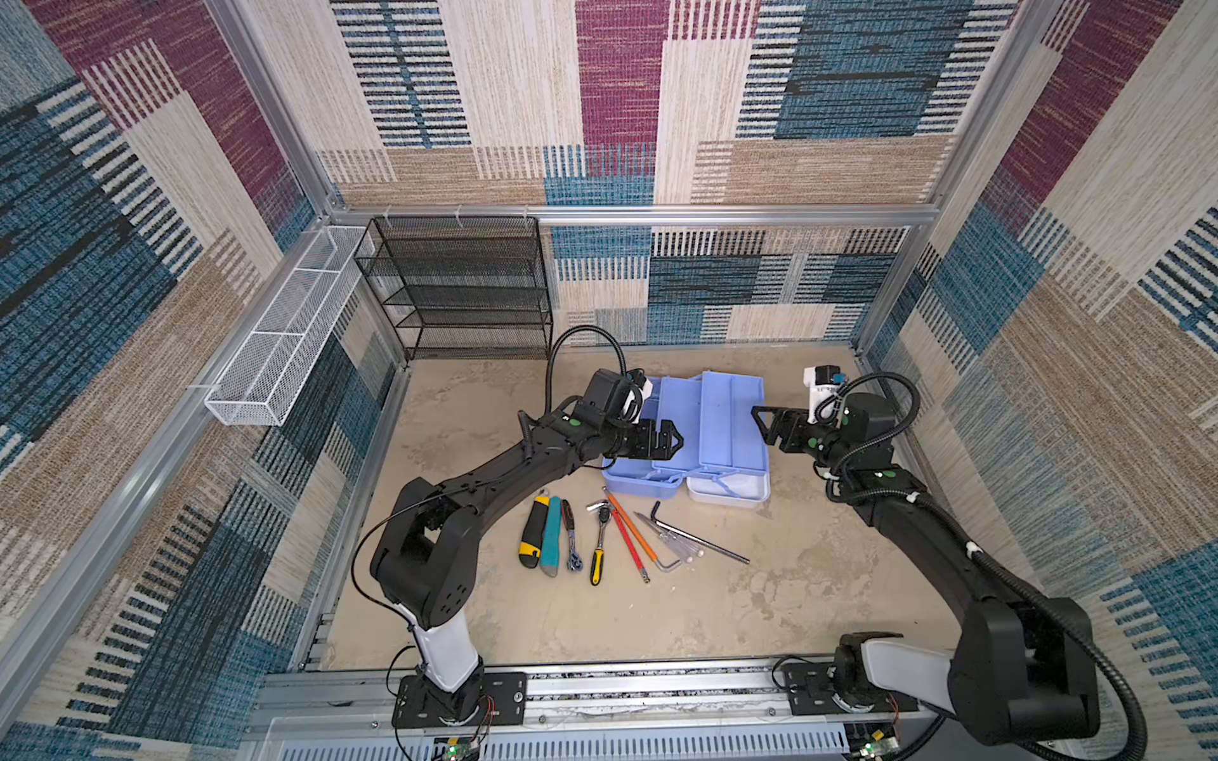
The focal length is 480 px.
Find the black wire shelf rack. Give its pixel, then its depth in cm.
(454, 286), 112.4 cm
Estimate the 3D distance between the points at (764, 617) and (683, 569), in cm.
15.6
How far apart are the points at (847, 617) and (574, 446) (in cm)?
58.8
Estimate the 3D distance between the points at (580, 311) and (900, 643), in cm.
90.3
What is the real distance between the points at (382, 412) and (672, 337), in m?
0.749
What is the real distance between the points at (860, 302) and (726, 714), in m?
0.948
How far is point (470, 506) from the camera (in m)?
0.491
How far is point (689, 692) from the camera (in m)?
0.763
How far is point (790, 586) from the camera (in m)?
0.860
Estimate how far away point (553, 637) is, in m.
0.809
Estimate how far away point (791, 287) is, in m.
1.154
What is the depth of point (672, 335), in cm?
125.7
